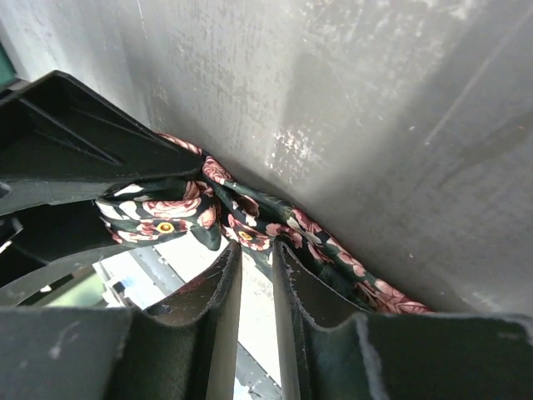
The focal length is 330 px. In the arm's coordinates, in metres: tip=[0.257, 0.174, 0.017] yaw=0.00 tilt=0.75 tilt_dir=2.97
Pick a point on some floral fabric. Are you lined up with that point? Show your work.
Floral fabric: pixel (211, 206)
Where the gripper would land if lowered vertically: (258, 246)
Error right in the picture: about -0.024 m
Error up in the picture: about 0.013 m
Picture right, in the arm's axes = (cos(yaw), sin(yaw)) = (cos(0.00), sin(0.00)) = (1.000, 0.000)
Picture up, in the arm's axes = (-sin(yaw), cos(yaw)) = (0.000, 1.000)
Move = error right * picture right + error up * picture up = -0.024 * (1.000, 0.000) + 0.013 * (0.000, 1.000) = (-0.024, 0.013) m
New position = tip + move = (0.257, 0.174) + (-0.024, 0.013) = (0.233, 0.187) m
Distance to move = sqrt((-0.024)^2 + 0.013^2) = 0.027 m
Lined up (within 0.02 m)? 0.027 >= 0.02, so no
